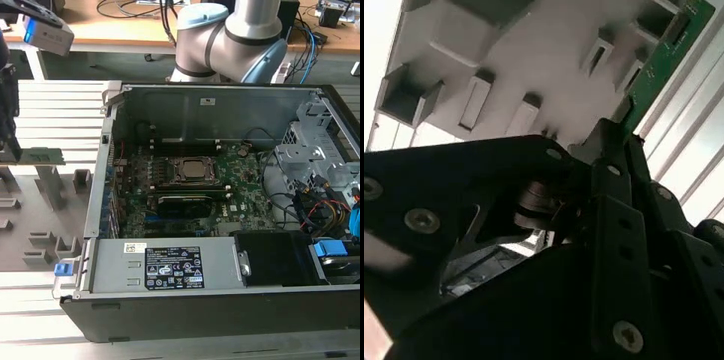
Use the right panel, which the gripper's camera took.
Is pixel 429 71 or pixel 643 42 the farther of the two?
pixel 429 71

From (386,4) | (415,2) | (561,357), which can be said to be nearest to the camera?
(561,357)

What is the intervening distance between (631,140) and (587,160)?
32 millimetres

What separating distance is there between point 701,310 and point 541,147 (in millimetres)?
64

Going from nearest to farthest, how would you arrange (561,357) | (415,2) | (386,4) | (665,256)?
1. (561,357)
2. (665,256)
3. (415,2)
4. (386,4)

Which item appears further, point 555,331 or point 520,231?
point 520,231

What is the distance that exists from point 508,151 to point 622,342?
0.062 m

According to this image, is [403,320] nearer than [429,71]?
Yes

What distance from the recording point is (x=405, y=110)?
361 millimetres

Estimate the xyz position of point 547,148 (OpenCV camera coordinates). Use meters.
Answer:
(0.001, -0.010, 0.120)

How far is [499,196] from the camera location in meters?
0.108

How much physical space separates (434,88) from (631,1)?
0.609 ft

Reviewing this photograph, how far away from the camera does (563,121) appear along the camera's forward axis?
373 millimetres

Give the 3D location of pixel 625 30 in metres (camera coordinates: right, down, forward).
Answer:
(0.068, -0.125, 0.319)

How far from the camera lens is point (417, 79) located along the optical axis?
37.2 centimetres

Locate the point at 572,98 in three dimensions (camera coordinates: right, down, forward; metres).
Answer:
(0.027, -0.075, 0.359)

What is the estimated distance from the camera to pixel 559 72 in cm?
34.8

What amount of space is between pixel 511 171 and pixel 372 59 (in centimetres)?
32.7

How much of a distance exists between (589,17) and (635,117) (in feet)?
0.643

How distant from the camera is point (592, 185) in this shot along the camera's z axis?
11.4cm

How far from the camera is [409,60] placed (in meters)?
0.364

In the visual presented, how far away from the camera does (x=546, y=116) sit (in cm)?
37.3

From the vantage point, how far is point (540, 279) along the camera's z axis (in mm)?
79
